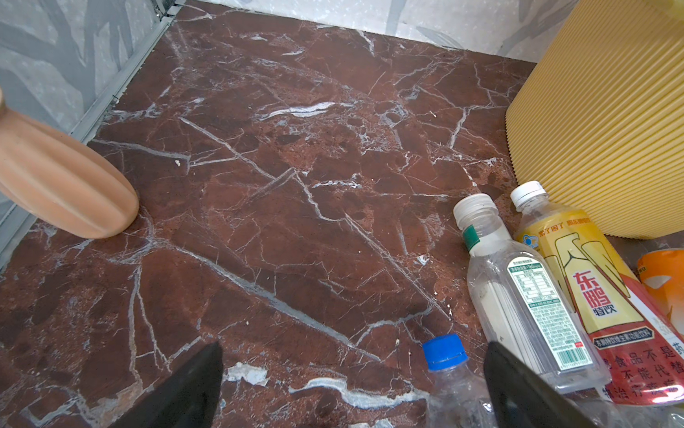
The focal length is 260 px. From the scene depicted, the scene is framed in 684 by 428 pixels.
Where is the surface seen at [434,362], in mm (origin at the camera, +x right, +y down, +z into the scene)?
(69, 103, 195)

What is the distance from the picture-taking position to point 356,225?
0.281m

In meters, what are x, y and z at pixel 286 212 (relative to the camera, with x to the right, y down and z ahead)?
(-0.058, -0.002, 0.281)

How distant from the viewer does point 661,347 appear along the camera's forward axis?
18.0 cm

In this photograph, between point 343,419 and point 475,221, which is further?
point 475,221

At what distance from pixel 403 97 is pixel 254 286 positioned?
11.90 inches

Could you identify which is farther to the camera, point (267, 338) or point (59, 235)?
point (59, 235)

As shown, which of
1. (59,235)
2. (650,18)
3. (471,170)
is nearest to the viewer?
(650,18)

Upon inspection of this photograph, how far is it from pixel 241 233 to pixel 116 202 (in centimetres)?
10.1

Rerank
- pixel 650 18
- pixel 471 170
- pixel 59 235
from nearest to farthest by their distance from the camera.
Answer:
pixel 650 18 < pixel 59 235 < pixel 471 170

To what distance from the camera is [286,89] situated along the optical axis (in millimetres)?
358

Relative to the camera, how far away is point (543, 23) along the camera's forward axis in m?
0.418

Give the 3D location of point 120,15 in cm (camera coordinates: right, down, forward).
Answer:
(-32.9, -27.6, 40.3)

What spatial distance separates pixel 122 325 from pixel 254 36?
38.2 cm

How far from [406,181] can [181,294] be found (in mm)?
250

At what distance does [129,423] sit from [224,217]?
223 mm

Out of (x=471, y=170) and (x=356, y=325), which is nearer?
(x=356, y=325)

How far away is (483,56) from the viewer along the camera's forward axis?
0.433 m

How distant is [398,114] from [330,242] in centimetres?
19.8

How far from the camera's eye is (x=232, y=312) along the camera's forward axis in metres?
0.236

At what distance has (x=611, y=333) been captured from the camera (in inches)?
7.74

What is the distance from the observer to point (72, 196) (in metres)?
0.201

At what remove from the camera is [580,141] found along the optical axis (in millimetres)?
243
